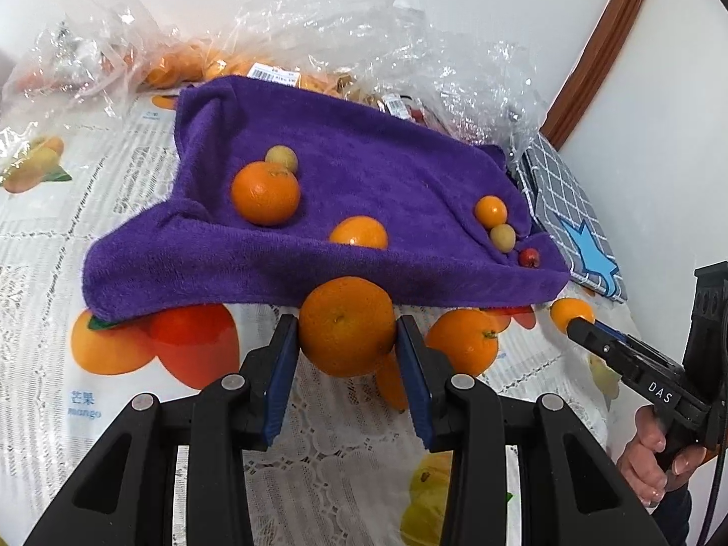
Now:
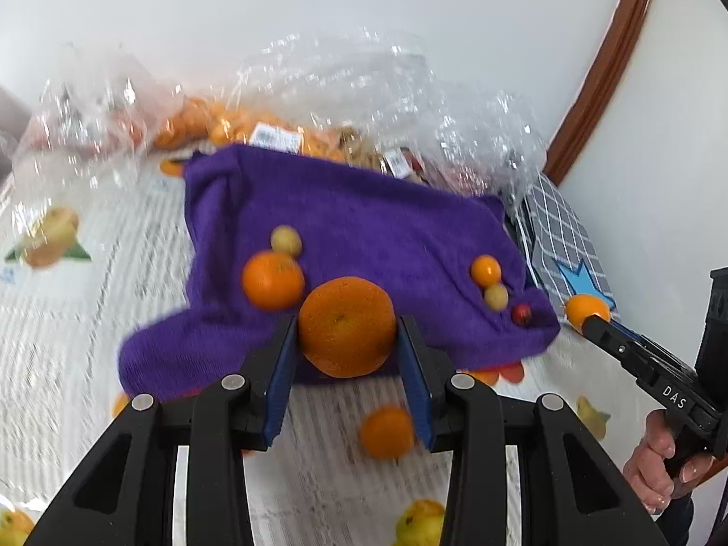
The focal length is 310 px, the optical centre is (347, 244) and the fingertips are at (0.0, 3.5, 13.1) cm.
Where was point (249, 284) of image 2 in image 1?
[240, 191]
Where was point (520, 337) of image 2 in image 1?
[529, 280]
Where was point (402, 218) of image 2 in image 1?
[403, 158]
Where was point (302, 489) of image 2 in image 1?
[293, 434]
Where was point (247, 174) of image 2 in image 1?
[242, 104]
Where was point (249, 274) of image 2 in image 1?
[240, 181]
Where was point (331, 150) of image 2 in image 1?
[329, 89]
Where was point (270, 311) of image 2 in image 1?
[261, 225]
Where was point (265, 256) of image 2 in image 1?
[258, 165]
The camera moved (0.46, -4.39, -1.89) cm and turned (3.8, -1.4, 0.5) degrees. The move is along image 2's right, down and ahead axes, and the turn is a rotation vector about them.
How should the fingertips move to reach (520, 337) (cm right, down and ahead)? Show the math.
Same point in image 1: (529, 280)
Lens distortion: too large to triangulate
Estimated depth ≈ 22.9 cm
Right of the camera ≈ 15.0 cm
Down from the camera ≈ 8.1 cm
Offset = (right, down, depth) − fingertips = (15.0, 8.1, 22.9) − (0.0, 3.5, 13.1) = (15.0, 4.6, 9.8) cm
Would the fingertips close on that exact spot? no
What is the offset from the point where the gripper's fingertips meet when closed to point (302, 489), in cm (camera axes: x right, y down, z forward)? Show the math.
Same point in image 1: (293, 434)
Lens distortion: too large to triangulate
Estimated depth ≈ 12.9 cm
Right of the camera ≈ -2.5 cm
Down from the camera ≈ 13.4 cm
Offset = (right, down, depth) − fingertips = (-2.5, 13.4, 12.9) − (0.0, 3.5, 13.1) = (-2.5, 9.9, -0.2) cm
Would the fingertips close on that exact spot? no
